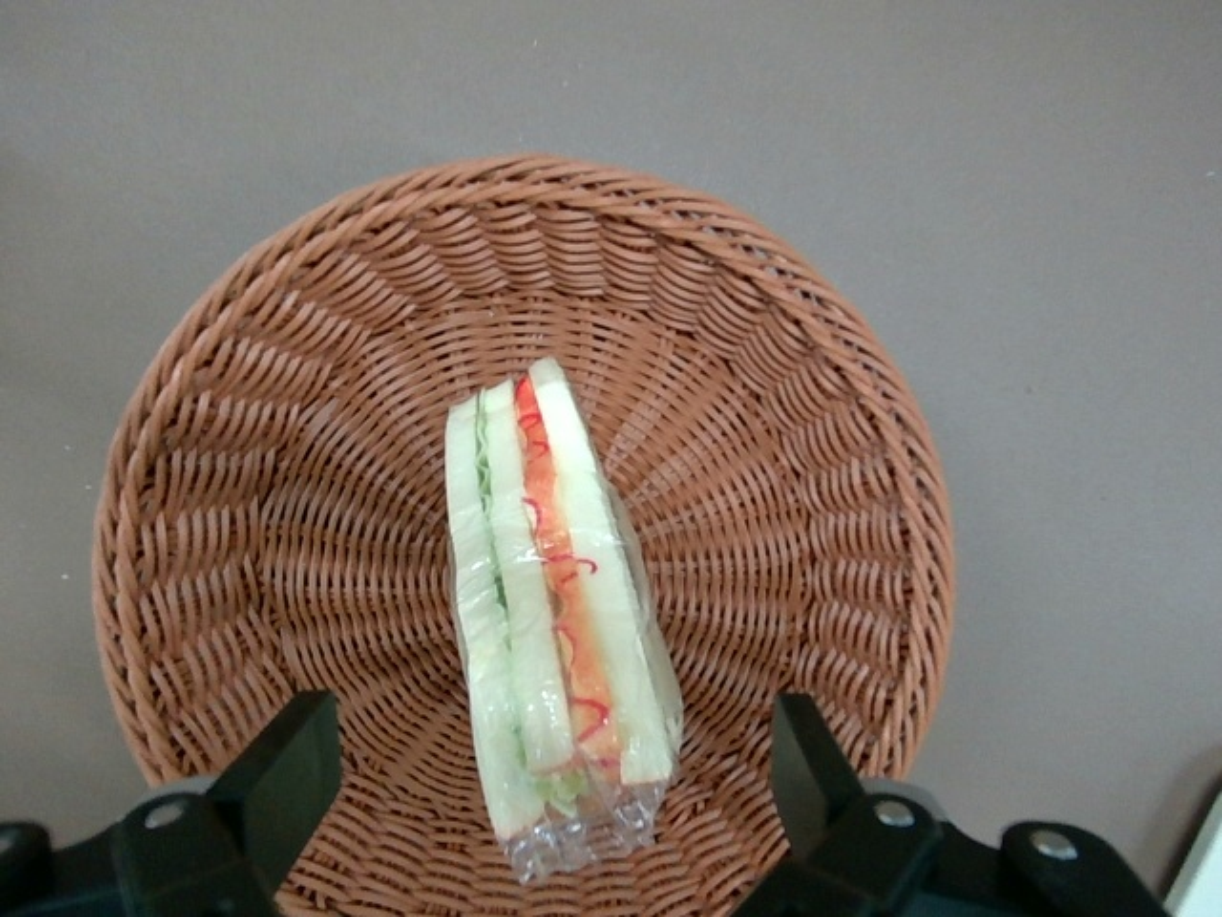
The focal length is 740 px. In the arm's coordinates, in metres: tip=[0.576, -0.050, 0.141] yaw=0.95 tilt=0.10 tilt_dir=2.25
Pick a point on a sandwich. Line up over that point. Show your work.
Sandwich: at (554, 610)
Going straight down, the gripper lands at: (565, 662)
Error right in the image ~ -0.003 m
Error up in the image ~ 0.011 m
Image right, in the arm's axes = (cos(yaw), sin(yaw)) = (cos(0.95), sin(0.95)) = (0.582, 0.813)
Image up, in the arm's axes = (-sin(yaw), cos(yaw)) = (-0.813, 0.582)
Move = error right * image right + error up * image up = -0.003 * (0.582, 0.813) + 0.011 * (-0.813, 0.582) = (-0.011, 0.004) m
Goal = tip + move = (0.576, -0.050) + (-0.011, 0.004) = (0.565, -0.046) m
Length of the move = sqrt((-0.011)**2 + 0.004**2) = 0.012 m
Lined up before the move (within 0.02 m)? 0.012 < 0.02, so yes
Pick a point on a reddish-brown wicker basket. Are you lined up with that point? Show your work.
Reddish-brown wicker basket: at (287, 478)
Going straight down, the gripper lands at: (565, 662)
Error right in the image ~ -0.113 m
Error up in the image ~ 0.041 m
Image right, in the arm's axes = (cos(yaw), sin(yaw)) = (cos(0.95), sin(0.95)) = (0.582, 0.813)
Image up, in the arm's axes = (-sin(yaw), cos(yaw)) = (-0.813, 0.582)
Move = error right * image right + error up * image up = -0.113 * (0.582, 0.813) + 0.041 * (-0.813, 0.582) = (-0.099, -0.068) m
Goal = tip + move = (0.576, -0.050) + (-0.099, -0.068) = (0.477, -0.118) m
Length of the move = sqrt((-0.099)**2 + (-0.068)**2) = 0.120 m
Lined up (within 0.02 m)? 0.120 >= 0.02, so no
